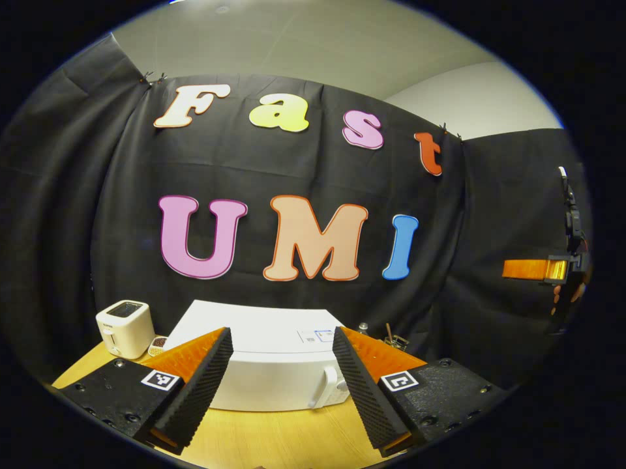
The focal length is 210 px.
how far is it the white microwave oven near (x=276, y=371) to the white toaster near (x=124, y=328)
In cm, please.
43 cm

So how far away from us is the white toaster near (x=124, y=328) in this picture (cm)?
32 cm

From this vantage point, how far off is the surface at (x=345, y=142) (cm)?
72 cm

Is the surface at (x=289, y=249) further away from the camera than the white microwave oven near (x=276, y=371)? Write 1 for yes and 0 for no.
1

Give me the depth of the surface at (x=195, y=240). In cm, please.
57 cm

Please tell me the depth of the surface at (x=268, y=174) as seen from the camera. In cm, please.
63 cm

